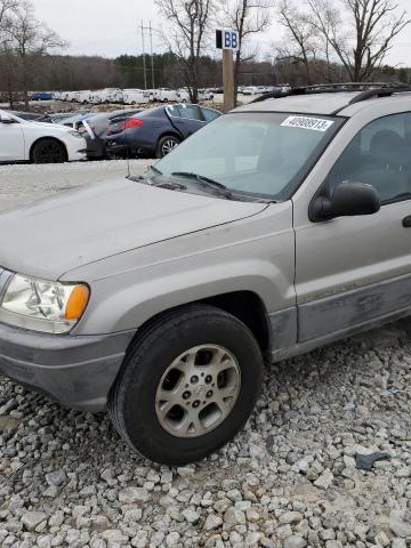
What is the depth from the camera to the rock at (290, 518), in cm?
272.5
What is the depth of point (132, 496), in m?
2.844
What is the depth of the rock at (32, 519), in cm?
266.2
